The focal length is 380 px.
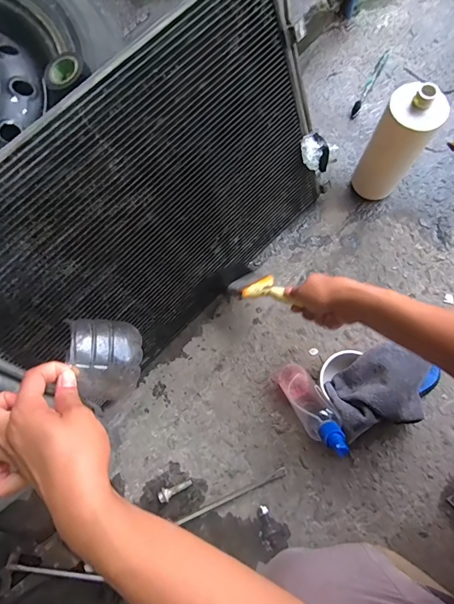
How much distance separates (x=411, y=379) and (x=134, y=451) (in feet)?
1.44

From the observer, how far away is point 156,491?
0.59m

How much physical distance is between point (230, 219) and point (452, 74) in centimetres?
58.3

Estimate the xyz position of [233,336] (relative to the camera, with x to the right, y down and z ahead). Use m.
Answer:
(0.011, 0.059, 0.651)

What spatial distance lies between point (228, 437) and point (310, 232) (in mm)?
389

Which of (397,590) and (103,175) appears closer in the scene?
(397,590)

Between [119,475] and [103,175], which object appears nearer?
[103,175]

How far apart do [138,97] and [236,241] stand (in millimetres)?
277

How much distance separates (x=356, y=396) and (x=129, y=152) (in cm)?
43.8

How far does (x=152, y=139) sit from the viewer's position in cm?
44.0

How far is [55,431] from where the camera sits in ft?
0.88

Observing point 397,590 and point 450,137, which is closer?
point 397,590

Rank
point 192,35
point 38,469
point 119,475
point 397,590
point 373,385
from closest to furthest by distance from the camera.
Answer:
point 38,469, point 397,590, point 192,35, point 373,385, point 119,475

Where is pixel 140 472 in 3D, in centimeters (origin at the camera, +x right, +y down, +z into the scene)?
(-13.8, 27.4, 60.2)

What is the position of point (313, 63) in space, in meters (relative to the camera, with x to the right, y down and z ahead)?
(0.181, -0.499, 0.785)

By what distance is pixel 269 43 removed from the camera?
47.1 centimetres

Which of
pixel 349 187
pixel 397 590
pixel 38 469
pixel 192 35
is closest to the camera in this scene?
pixel 38 469

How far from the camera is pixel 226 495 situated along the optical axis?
583 millimetres

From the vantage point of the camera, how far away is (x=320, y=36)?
80.4 centimetres

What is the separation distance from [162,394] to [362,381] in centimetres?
32.0

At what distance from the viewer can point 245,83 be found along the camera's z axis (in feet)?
1.59

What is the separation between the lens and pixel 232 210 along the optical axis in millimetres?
591

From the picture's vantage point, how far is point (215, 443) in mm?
607
